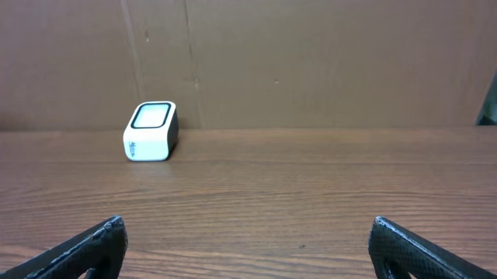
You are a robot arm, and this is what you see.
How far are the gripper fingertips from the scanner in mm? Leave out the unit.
446
